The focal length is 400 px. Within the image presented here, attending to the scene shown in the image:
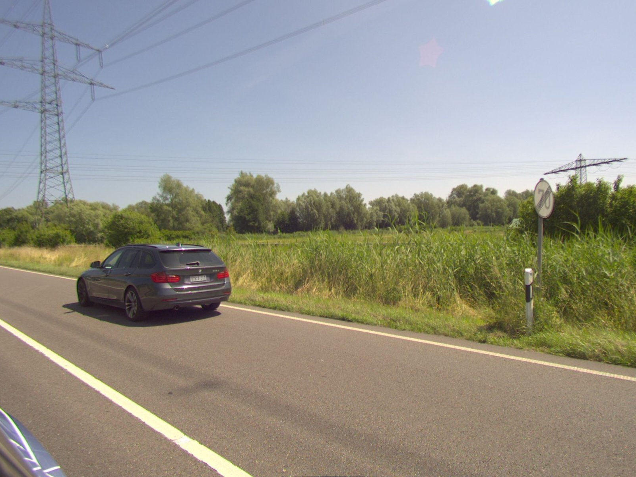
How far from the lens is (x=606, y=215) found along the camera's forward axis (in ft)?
42.2

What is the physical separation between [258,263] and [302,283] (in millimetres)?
4394

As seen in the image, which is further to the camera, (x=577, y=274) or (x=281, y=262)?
(x=281, y=262)

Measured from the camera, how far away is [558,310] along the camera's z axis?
5.70m

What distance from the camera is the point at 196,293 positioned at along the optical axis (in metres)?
6.25

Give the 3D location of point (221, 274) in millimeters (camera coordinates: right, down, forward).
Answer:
(-1552, 567, 6490)

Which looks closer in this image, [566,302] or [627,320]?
[627,320]

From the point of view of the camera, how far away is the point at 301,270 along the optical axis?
461 inches

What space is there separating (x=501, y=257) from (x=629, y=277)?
2989mm

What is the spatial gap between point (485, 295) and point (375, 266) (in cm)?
268

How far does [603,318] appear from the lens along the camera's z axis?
6843 millimetres

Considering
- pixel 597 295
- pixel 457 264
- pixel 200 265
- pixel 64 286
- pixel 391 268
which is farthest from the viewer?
pixel 64 286

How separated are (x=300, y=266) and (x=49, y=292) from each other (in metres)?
7.85

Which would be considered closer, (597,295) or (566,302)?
(597,295)

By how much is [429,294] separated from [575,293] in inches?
115

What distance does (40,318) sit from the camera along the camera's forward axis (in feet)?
26.3

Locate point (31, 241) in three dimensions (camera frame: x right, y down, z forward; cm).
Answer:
(-4851, 55, 6942)

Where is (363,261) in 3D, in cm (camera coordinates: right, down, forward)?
(121, 60, 1049)

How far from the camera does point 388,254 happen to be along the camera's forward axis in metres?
10.8

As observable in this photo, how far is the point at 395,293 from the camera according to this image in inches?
352

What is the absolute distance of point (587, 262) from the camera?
7.23 metres

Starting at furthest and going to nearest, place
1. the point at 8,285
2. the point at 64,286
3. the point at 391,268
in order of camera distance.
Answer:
the point at 8,285 > the point at 64,286 > the point at 391,268

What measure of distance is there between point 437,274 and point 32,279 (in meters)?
17.4
